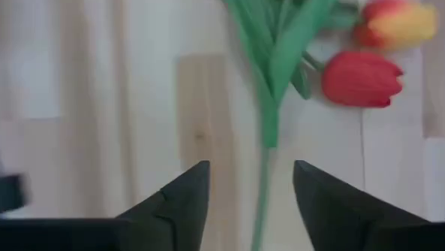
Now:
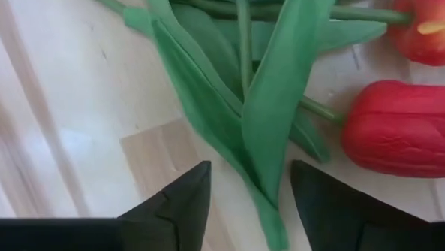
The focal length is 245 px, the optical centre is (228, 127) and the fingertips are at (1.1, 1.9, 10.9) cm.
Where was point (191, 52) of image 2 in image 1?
[252, 6]
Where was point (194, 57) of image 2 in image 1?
[252, 11]
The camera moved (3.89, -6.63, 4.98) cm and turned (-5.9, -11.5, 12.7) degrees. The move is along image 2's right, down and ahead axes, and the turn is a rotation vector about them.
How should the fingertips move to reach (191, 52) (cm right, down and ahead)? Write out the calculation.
In image 1: (252, 6)
Lens distortion: small
Without the rotation = (252, 6) rotated by (5.9, 11.5, -12.7) degrees = (273, -40)
Shift in y = -40 − 52 = -92 px
Pixels from centre = -40 − 127 = -167 px
Depth = (focal length × move down − pixels from centre × move ahead) / shift = (245 × (-6.63) − (-167) × 4.98) / (-92) = (-1624.35 − (-831.66)) / (-92) = -792.69 / (-92) = 8.6 cm
Right of the camera = (x − centre x) × depth / focal length = (191 − 228) × 8.6 / 245 = -1.3 cm
Down from the camera = (y − centre y) × depth / focal length = (52 − 127) × 8.6 / 245 = -2.6 cm
From the fingertips = (right, down, depth) − fingertips = (-1.3, -2.6, 8.6) − (1.1, 1.9, 10.9) = (-2.4, -4.5, -2.3) cm
Between the fingers? no
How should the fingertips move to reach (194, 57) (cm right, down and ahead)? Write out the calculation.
In image 1: (252, 11)
Lens distortion: small
Without the rotation = (252, 11) rotated by (5.9, 11.5, -12.7) degrees = (274, -34)
Shift in y = -34 − 57 = -91 px
Pixels from centre = -34 − 127 = -161 px
Depth = (focal length × move down − pixels from centre × move ahead) / shift = (245 × (-6.63) − (-161) × 4.98) / (-91) = (-1624.35 − (-801.78)) / (-91) = -822.57 / (-91) = 9.0 cm
Right of the camera = (x − centre x) × depth / focal length = (194 − 228) × 9.0 / 245 = -1.2 cm
Down from the camera = (y − centre y) × depth / focal length = (57 − 127) × 9.0 / 245 = -2.6 cm
From the fingertips = (right, down, depth) − fingertips = (-1.2, -2.6, 9.0) − (1.1, 1.9, 10.9) = (-2.3, -4.5, -1.9) cm
Between the fingers? no
